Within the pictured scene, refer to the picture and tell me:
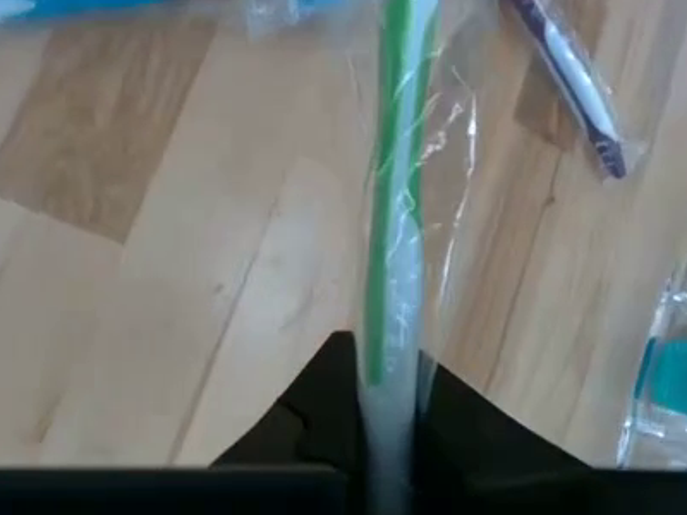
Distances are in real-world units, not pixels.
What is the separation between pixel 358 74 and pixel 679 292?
0.692 ft

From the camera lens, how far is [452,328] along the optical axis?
0.791 feet

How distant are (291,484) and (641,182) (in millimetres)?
303

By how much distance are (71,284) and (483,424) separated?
151 mm

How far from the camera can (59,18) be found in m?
0.174

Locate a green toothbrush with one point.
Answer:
(399, 153)

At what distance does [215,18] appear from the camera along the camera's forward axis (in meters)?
0.196

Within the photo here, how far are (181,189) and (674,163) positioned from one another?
25.6 centimetres

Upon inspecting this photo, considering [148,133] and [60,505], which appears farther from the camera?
[148,133]

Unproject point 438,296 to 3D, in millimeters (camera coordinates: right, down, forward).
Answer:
(40, 16, 238)

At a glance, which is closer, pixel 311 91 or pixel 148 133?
pixel 148 133

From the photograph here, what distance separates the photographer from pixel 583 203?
274 mm

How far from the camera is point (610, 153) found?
0.884ft

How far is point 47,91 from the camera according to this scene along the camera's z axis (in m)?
0.173

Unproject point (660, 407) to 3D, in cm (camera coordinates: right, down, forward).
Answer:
(15.9, 7.6, 28.8)

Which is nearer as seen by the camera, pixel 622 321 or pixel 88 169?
pixel 88 169

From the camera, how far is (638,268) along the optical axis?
0.290m

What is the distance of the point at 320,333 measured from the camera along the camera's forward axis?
0.704 feet
